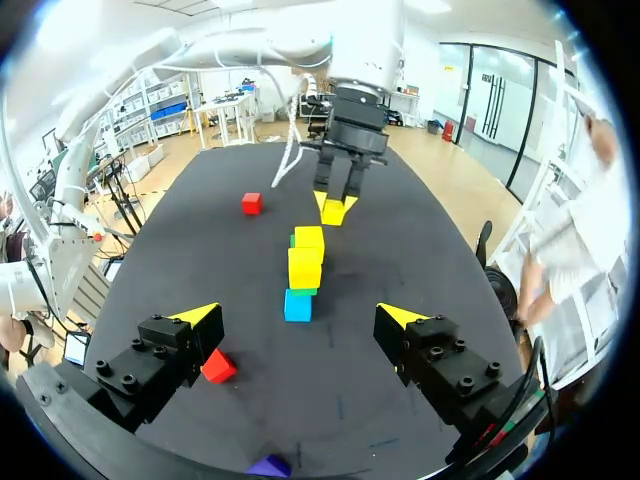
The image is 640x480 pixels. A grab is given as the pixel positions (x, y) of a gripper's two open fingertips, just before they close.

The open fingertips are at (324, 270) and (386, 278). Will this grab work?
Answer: No

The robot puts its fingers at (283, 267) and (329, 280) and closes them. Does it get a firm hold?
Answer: Yes

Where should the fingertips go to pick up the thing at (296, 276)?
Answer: [[281, 266], [332, 266]]

